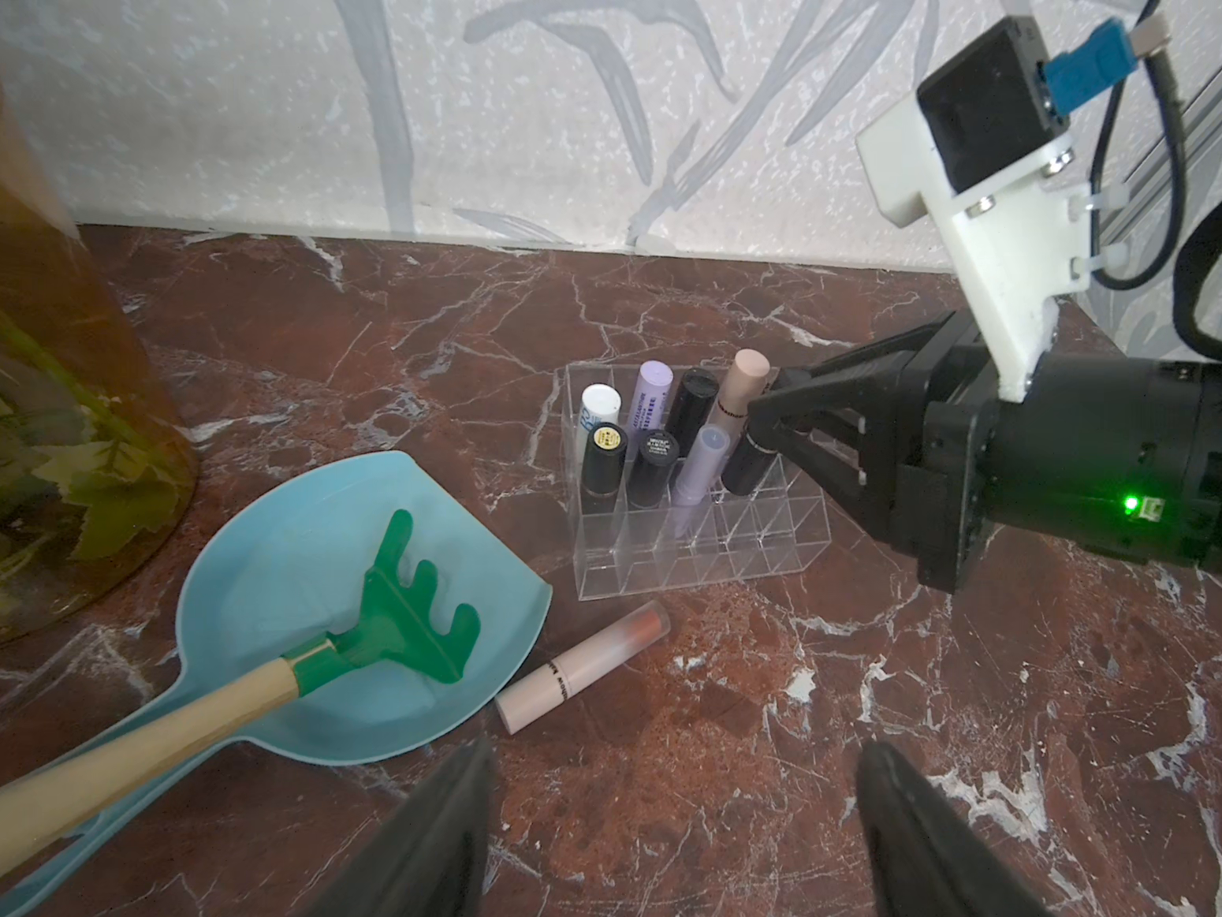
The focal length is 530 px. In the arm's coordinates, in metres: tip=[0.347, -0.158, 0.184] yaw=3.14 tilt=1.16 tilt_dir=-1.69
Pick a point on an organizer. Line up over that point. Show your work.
Organizer: pixel (724, 557)
Spot straight below the gripper: (571, 861)
Error right in the image ~ 0.075 m
Error up in the image ~ 0.140 m
Image right, in the arm's axes = (cos(yaw), sin(yaw)) = (cos(3.14), sin(3.14)) = (-1.000, 0.002)
Image up, in the arm's axes = (-sin(yaw), cos(yaw)) = (-0.002, -1.000)
Move = error right * image right + error up * image up = 0.075 * (-1.000, 0.002) + 0.140 * (-0.002, -1.000) = (-0.075, -0.140) m
Goal = tip + move = (0.347, -0.158) + (-0.075, -0.140) = (0.272, -0.298) m
Length of the move = sqrt((-0.075)**2 + (-0.140)**2) = 0.159 m
Lined up before moving (within 0.02 m)? 0.159 >= 0.02, so no
